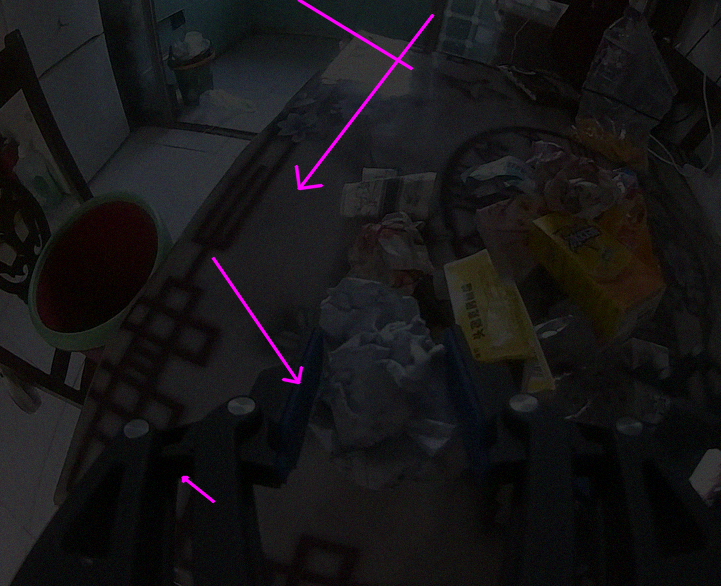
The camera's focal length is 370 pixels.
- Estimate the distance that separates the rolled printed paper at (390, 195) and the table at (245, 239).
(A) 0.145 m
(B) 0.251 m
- (A) 0.145 m
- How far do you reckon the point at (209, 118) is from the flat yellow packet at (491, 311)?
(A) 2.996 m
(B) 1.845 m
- (B) 1.845 m
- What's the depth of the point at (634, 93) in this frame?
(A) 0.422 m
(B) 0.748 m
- (A) 0.422 m
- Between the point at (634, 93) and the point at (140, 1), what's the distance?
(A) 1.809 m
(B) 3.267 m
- (A) 1.809 m
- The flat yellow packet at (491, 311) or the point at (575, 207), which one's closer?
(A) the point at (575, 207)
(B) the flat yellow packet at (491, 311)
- (B) the flat yellow packet at (491, 311)
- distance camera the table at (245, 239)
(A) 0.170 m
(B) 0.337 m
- (B) 0.337 m
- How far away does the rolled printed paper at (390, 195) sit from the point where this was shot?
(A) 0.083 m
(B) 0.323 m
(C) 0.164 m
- (B) 0.323 m
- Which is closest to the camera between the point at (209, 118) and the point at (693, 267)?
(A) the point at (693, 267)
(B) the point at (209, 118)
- (A) the point at (693, 267)
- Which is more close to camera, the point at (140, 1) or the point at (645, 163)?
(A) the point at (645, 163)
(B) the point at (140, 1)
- (A) the point at (645, 163)
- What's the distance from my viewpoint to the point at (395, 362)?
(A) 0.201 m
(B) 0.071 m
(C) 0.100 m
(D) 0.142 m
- (C) 0.100 m
